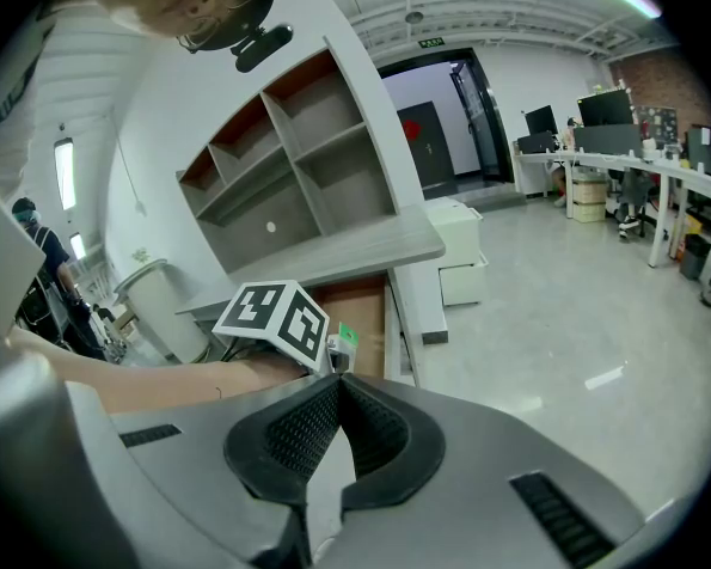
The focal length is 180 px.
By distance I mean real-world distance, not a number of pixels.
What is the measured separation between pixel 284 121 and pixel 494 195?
10.486ft

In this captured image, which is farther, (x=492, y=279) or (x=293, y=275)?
(x=492, y=279)

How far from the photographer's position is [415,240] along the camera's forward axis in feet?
0.939

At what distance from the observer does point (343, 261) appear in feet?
1.057

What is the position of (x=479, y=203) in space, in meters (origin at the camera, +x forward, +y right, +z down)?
(2.427, 1.972, -1.264)

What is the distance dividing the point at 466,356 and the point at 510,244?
4.418 feet

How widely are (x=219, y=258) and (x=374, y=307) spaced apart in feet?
2.806

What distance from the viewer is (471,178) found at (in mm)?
3108

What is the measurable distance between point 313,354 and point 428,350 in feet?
2.921

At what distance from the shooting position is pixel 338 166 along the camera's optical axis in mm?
575

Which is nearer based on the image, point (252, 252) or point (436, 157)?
point (252, 252)

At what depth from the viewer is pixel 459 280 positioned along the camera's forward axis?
97.5cm

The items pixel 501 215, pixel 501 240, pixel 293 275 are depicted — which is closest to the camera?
pixel 293 275

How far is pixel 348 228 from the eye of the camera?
0.599 metres

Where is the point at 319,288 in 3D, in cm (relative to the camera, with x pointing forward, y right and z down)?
(44.8, -9.0, 1.1)

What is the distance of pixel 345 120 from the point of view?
0.478m

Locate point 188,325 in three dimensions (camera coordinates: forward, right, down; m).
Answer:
(1.084, -1.314, 0.330)

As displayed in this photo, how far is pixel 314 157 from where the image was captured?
0.514 metres

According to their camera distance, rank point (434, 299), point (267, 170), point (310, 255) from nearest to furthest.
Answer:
point (310, 255) < point (267, 170) < point (434, 299)

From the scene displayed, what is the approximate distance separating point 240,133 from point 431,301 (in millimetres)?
1106

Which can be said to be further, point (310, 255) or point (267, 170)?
point (267, 170)

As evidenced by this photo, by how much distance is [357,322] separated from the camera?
1.256ft

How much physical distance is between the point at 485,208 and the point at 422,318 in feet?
8.887
